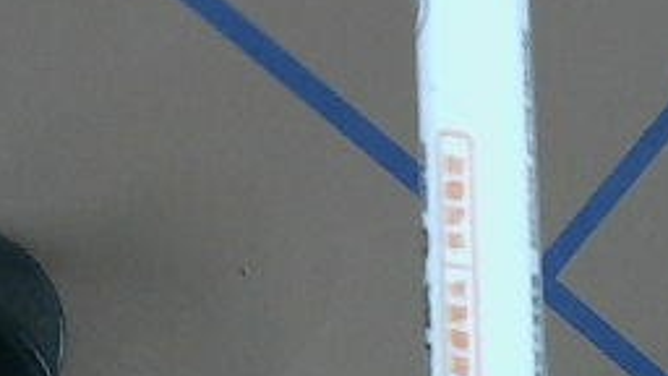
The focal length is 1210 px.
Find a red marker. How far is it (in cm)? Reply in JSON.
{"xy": [481, 306], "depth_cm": 14.0}
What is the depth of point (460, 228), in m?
0.142
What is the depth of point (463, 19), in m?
0.145
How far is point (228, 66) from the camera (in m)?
0.423
